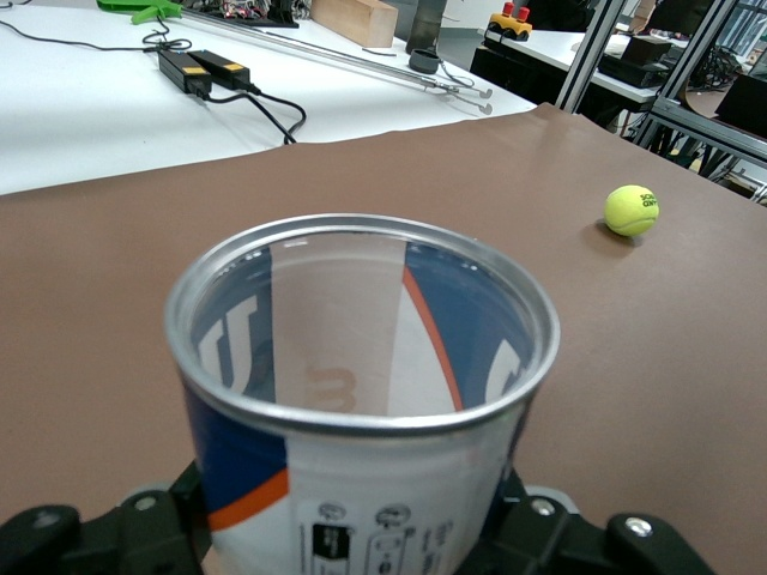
Hand cam up/down from the gripper axis for the can:
Up.
sideways offset of the can from fingertips:
0.2 centimeters to the right.
